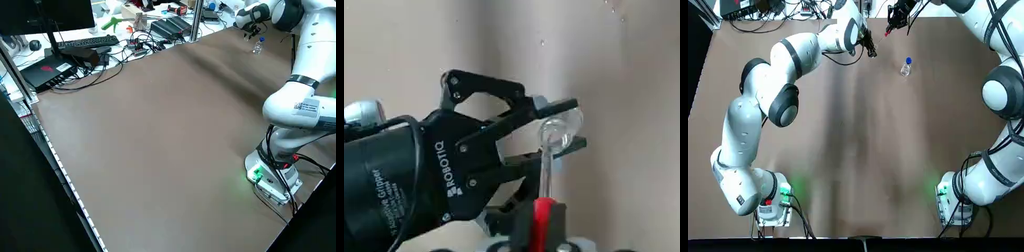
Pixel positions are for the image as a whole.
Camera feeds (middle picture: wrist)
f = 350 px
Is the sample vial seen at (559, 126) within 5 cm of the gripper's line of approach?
Yep.
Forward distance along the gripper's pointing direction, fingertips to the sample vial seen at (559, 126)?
Approximately 3.5 in.
